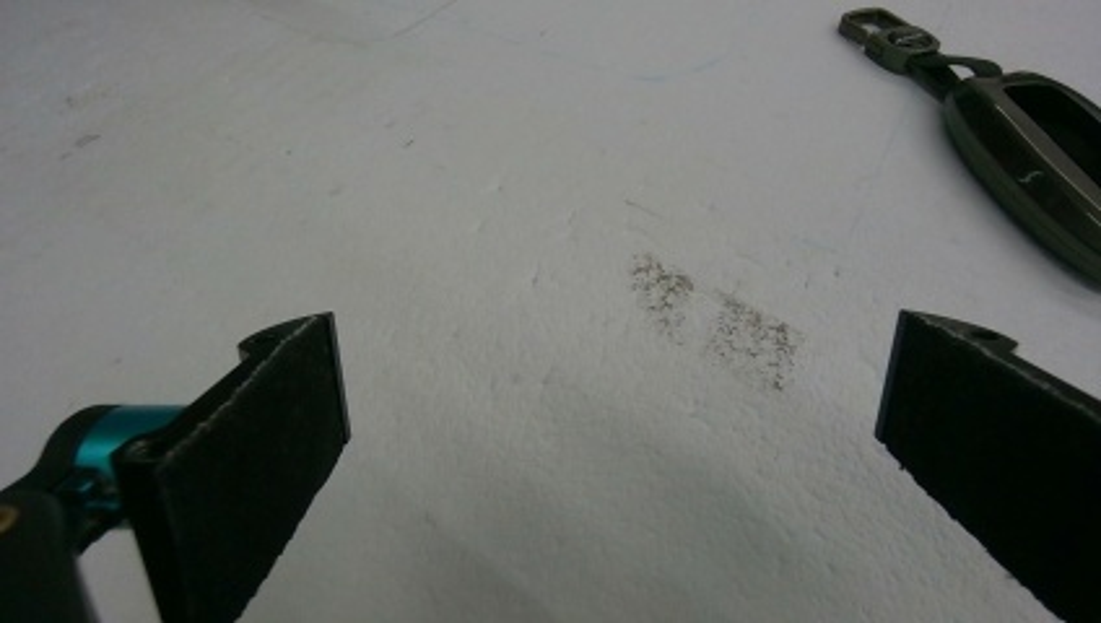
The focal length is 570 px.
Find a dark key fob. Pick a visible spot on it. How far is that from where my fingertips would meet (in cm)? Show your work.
Where the fingertips would meet: at (594, 343), depth ≈ 11.2 cm
Dark key fob: at (1021, 123), depth ≈ 17.0 cm
Forward = object depth − fingertip depth = 17.0 − 11.2 = 5.8 cm
Right of the fingertips ≈ 13.5 cm
Down from the fingertips ≈ -6.4 cm
Total distance = √(forward² + right² + down²) = √(5.8² + 13.5² + (-6.4)²) = 16.0 cm
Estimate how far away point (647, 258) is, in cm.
16.9
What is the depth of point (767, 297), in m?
0.158
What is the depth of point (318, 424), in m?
0.084
